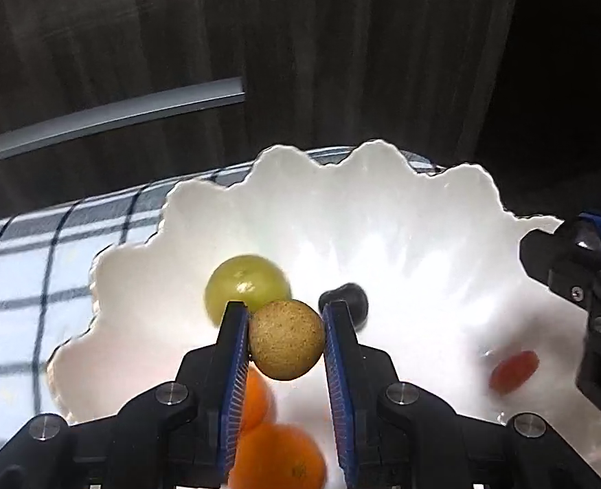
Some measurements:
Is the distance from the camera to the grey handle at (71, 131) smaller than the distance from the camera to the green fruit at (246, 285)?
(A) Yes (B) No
B

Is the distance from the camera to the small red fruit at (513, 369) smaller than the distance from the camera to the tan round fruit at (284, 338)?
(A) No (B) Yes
A

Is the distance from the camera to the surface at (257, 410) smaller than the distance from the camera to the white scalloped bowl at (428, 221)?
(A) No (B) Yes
B

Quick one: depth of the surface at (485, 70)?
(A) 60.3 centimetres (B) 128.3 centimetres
A

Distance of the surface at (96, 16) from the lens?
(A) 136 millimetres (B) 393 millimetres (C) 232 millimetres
B

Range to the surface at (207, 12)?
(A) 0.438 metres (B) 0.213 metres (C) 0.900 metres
A

